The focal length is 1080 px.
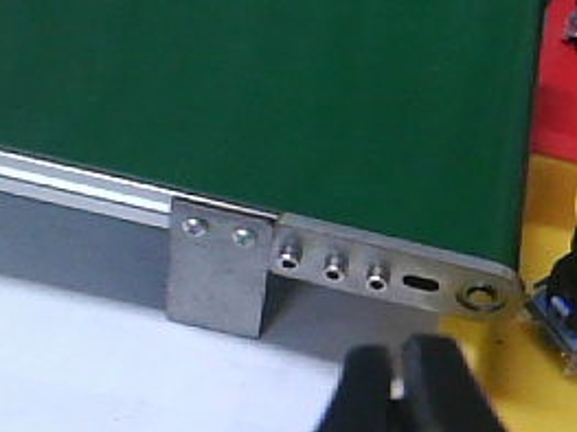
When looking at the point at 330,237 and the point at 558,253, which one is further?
the point at 558,253

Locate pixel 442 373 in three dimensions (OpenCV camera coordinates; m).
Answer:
(0.015, 0.015, 0.103)

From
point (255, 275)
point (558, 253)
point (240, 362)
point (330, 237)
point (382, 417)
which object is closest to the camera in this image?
point (382, 417)

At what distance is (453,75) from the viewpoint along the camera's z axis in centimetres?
38.2

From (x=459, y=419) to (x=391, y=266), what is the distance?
24.5 cm

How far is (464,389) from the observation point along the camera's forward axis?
0.329 feet

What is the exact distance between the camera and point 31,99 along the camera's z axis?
357 millimetres

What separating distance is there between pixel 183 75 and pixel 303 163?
5.4 centimetres

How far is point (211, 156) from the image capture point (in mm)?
349

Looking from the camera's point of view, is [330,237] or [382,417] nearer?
[382,417]

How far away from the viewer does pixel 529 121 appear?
37.6cm

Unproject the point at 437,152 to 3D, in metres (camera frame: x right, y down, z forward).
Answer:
(0.050, -0.021, 0.360)

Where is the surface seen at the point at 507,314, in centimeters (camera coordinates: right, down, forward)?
(7.0, 3.2, 34.5)

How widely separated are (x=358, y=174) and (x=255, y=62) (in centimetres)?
5.8

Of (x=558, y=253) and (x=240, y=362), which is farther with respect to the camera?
(x=558, y=253)

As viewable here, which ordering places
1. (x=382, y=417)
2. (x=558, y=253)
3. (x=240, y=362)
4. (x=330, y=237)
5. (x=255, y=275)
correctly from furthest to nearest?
1. (x=558, y=253)
2. (x=240, y=362)
3. (x=255, y=275)
4. (x=330, y=237)
5. (x=382, y=417)

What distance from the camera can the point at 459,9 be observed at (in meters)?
0.403

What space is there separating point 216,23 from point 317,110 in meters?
0.053

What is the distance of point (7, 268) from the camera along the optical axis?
1.312 feet

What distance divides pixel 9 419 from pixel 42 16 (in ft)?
0.441

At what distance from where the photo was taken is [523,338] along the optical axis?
1.310ft

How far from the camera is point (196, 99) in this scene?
36.3 cm

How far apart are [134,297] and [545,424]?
0.499 feet
